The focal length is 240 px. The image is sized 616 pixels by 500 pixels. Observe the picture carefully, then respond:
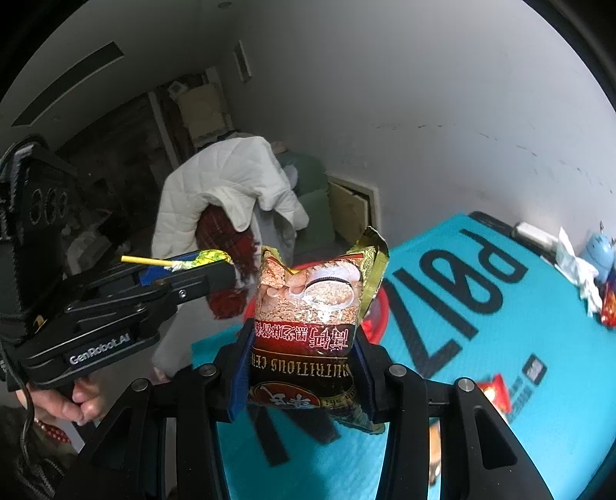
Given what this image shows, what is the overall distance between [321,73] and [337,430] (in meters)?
1.138

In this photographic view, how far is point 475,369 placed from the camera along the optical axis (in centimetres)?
20.9

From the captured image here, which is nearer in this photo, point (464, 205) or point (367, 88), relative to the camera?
point (464, 205)

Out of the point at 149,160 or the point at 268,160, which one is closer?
the point at 268,160

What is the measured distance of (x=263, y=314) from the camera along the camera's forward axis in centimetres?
9.0

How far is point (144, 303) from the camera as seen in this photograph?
9.7 cm

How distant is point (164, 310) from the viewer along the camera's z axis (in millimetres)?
102

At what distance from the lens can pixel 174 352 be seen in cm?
69.7

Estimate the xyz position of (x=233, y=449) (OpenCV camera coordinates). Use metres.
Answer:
(-0.079, 0.212, 0.199)

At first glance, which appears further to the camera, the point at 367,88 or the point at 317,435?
the point at 367,88

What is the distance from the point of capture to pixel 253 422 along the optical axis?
22.8 cm

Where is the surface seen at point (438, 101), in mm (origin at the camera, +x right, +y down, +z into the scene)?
(349, -417, 430)

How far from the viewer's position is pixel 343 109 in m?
0.788

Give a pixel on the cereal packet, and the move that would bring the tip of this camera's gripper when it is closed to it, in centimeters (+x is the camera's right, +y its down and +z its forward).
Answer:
(308, 331), offset (0.1, -1.2, -4.7)

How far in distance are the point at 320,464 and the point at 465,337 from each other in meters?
0.234

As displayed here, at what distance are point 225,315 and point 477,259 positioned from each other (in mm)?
739

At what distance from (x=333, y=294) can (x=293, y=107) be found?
137.8 cm

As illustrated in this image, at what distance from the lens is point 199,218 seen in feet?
2.370
